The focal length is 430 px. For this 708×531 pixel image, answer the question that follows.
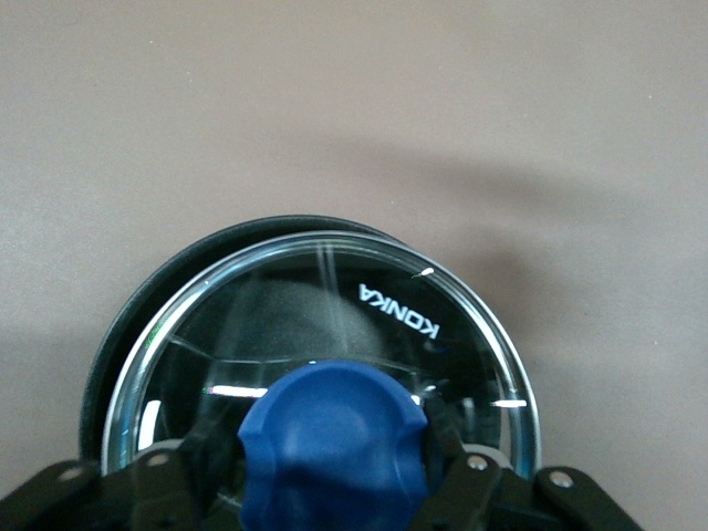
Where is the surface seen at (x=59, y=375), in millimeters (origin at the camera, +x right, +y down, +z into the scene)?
(-162, 57, 230)

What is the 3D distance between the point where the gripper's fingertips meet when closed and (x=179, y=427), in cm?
6.4

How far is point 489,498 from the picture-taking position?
0.319ft

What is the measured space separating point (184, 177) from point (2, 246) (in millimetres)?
102

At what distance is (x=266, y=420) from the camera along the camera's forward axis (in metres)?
0.14

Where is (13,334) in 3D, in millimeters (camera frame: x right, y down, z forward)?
(-185, 35, 229)

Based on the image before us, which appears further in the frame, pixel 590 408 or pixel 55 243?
pixel 590 408

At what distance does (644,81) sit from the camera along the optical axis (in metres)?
0.33

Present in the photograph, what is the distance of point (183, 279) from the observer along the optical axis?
180 mm

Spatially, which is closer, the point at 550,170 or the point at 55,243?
the point at 55,243

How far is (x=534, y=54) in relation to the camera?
1.019ft

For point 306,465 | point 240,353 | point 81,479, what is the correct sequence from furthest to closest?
1. point 240,353
2. point 306,465
3. point 81,479

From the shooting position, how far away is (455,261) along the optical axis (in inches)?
11.05

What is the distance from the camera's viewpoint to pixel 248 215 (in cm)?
25.9

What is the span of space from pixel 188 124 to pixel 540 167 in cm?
23.6

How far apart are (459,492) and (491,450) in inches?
1.68

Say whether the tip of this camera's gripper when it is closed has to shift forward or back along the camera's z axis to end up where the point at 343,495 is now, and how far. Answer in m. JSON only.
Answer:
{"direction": "back", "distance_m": 0.031}

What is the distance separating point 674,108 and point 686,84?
25mm

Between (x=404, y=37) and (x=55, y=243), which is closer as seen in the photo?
(x=55, y=243)

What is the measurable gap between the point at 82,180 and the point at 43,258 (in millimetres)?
48

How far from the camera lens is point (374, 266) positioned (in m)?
0.18

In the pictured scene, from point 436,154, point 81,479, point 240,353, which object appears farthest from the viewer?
point 436,154

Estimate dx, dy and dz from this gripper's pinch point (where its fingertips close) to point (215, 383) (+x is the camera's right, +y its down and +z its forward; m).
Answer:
(-0.050, -0.015, 0.016)

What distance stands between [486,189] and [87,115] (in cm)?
25.1

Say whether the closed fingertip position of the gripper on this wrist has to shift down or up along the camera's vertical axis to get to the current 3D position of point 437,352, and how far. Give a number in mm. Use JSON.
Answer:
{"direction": "up", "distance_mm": 27}

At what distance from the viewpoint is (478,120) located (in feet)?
0.97

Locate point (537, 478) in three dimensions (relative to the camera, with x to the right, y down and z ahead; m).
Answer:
(0.045, 0.052, 0.106)
